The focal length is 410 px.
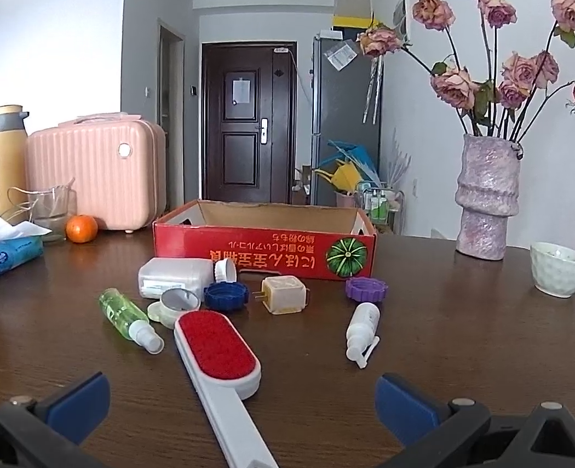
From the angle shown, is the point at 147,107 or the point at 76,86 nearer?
the point at 76,86

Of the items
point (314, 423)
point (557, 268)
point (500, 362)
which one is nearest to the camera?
point (314, 423)

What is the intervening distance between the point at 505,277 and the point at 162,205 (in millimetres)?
721

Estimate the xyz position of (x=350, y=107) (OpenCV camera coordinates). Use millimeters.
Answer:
(522, -1037, 3203)

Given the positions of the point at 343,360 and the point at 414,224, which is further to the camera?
the point at 414,224

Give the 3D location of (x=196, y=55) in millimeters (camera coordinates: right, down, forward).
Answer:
(-1070, -2250, 4648)

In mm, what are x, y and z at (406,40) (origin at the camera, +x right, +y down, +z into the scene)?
(732, -1167, 2189)

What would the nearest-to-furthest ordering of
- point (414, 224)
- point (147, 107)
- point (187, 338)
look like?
point (187, 338)
point (414, 224)
point (147, 107)

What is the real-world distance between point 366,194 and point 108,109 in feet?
6.59

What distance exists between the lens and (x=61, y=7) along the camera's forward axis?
8.504 feet

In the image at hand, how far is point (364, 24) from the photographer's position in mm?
3119

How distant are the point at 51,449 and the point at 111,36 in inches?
129.88

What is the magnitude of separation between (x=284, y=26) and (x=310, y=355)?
4985 mm

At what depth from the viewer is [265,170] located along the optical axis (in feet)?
16.63

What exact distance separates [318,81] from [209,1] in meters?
2.28

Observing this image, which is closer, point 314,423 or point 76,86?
point 314,423

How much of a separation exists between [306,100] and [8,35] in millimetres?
3404

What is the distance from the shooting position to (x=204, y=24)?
4.62 meters

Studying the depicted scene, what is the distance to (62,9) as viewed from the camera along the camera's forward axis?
2597mm

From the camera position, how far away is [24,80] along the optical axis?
2736 millimetres

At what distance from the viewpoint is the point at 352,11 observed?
354.4cm

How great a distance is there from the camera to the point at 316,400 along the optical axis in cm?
31.0

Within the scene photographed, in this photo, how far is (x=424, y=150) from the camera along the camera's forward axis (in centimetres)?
196.2
